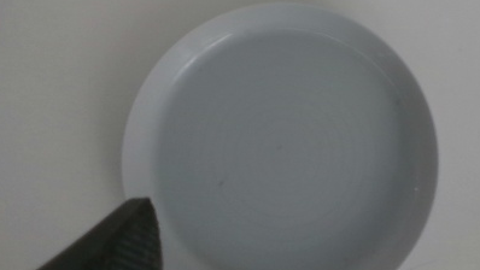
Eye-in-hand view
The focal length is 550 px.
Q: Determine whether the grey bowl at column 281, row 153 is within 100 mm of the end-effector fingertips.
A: Nope.
